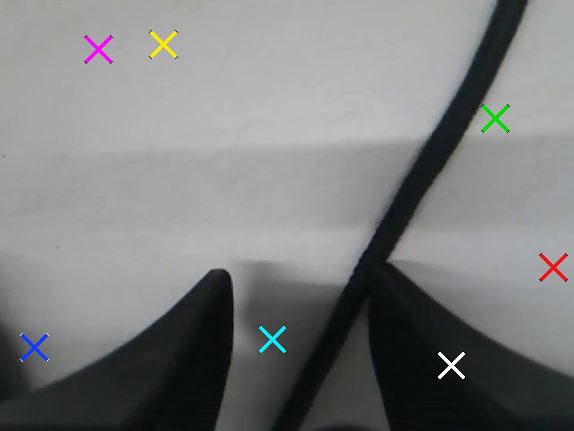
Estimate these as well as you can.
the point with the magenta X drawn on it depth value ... 141 mm
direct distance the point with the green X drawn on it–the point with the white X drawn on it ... 66 mm
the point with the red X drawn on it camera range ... 106 mm
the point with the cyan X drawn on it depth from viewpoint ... 127 mm
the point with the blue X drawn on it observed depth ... 148 mm
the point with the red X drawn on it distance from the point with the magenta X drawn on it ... 143 mm
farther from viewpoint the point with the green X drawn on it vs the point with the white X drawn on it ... the point with the green X drawn on it
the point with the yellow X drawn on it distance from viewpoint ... 135 mm
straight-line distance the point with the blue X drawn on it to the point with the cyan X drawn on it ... 83 mm
